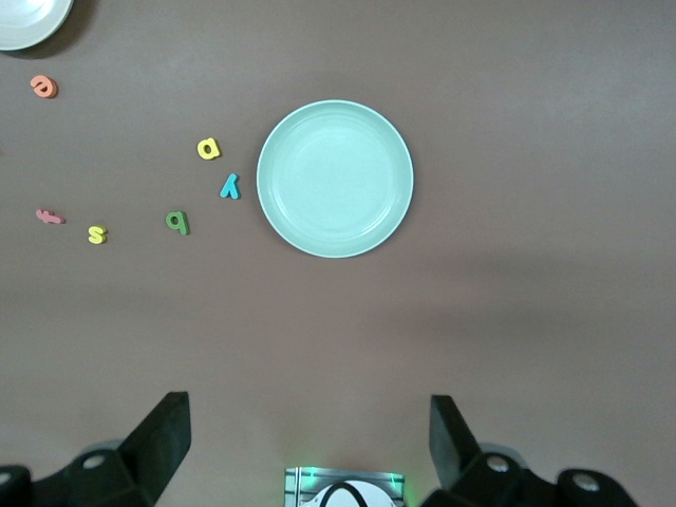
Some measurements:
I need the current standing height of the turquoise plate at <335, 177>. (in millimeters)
18
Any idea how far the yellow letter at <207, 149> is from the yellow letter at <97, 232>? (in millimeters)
194
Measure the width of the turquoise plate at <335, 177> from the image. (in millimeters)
198
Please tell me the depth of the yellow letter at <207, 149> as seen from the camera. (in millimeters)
534
